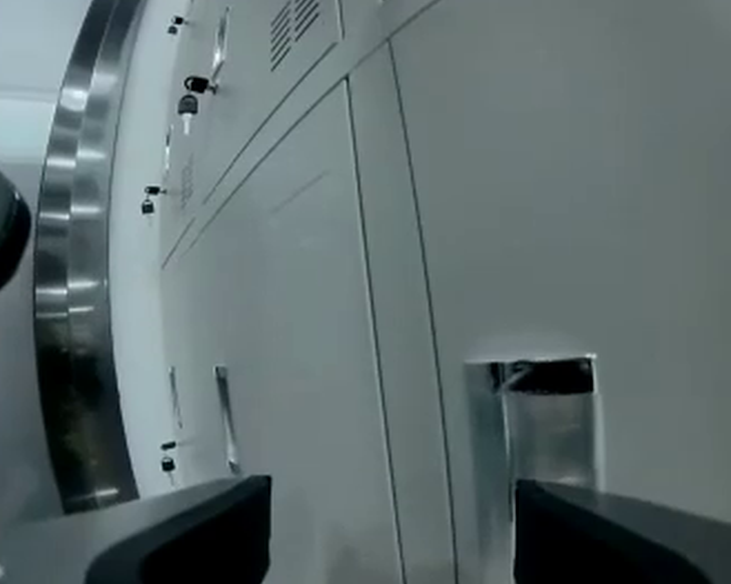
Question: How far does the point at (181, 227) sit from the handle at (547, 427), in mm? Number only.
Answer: 489

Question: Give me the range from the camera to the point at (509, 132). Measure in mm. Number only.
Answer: 96

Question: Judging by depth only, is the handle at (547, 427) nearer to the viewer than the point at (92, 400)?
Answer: yep

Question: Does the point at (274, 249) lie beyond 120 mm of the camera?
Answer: yep

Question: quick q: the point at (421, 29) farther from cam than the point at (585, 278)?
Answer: yep

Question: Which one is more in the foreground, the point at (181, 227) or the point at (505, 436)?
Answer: point at (505, 436)

